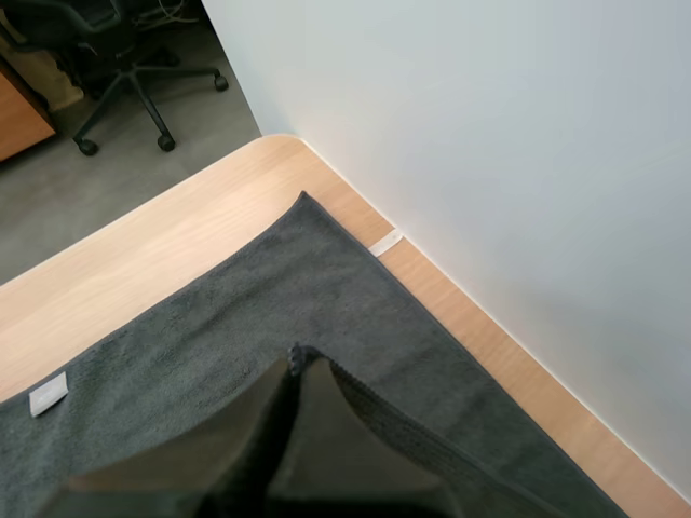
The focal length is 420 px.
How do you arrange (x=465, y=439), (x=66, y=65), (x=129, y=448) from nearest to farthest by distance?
(x=465, y=439)
(x=129, y=448)
(x=66, y=65)

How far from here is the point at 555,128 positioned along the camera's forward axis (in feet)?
0.55

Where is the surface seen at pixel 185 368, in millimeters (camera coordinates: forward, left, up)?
(339, 134, -86)

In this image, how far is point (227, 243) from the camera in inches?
15.98

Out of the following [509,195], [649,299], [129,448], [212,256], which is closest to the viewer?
[649,299]

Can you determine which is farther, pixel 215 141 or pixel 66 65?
pixel 66 65

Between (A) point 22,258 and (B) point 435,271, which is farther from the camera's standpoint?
(A) point 22,258

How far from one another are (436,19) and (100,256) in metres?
0.39

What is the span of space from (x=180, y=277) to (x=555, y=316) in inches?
12.48

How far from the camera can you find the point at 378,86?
0.27 meters

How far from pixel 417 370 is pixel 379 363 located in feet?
0.09

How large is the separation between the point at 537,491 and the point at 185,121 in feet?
6.28

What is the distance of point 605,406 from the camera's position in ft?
0.85

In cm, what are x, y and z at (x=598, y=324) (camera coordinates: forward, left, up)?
(21.7, -13.0, -3.2)

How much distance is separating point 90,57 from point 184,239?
2.05 m

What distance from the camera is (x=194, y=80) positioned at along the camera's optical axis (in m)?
1.96

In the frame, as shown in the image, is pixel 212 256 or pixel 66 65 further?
pixel 66 65

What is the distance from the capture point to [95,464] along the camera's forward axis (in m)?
0.31

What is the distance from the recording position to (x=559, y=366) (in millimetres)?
279

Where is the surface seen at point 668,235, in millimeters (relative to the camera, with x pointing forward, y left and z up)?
(152, -117, 10)

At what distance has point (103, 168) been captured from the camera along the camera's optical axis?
5.705 feet

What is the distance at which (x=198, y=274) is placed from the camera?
0.39 m

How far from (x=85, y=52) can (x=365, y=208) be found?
2148mm
